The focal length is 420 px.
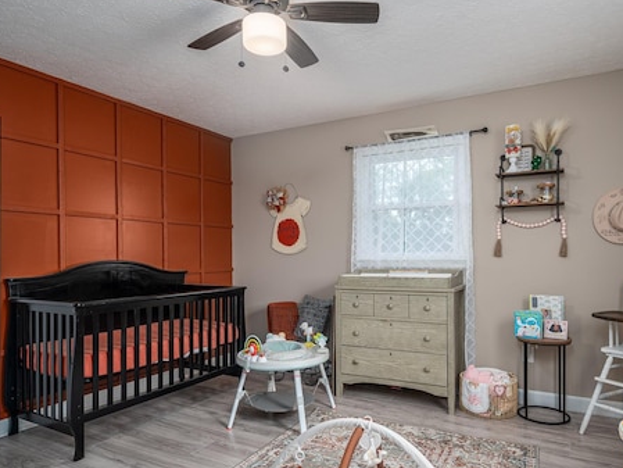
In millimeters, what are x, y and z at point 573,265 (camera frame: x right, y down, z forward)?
(1969, 240, 2972)

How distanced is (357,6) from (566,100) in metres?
2.06

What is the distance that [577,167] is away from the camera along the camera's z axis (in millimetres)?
2983

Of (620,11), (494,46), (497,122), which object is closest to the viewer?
(620,11)

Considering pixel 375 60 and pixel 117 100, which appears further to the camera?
pixel 117 100

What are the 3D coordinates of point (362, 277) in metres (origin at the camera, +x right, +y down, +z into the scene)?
(0.42, 0.35, 3.31)

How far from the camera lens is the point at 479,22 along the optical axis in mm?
2361

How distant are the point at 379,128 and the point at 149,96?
6.49 ft

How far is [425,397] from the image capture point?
3252 millimetres

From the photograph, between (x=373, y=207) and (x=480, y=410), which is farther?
(x=373, y=207)

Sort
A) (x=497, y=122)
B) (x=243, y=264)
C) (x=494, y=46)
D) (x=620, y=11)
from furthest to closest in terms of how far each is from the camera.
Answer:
1. (x=243, y=264)
2. (x=497, y=122)
3. (x=494, y=46)
4. (x=620, y=11)

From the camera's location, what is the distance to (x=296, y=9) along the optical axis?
197 cm

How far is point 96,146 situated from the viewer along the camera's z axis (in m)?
3.54

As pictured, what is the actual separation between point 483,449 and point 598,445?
0.72m

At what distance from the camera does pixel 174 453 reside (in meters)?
2.45

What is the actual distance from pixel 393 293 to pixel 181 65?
2.22 m

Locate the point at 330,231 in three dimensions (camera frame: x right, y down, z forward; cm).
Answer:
(21, -2, 412)

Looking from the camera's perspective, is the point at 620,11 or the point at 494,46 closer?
the point at 620,11

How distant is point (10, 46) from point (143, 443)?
259cm

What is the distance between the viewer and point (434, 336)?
2.99 metres

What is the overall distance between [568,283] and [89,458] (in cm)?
336

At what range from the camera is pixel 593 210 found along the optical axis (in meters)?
2.92

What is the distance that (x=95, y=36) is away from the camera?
2690 mm
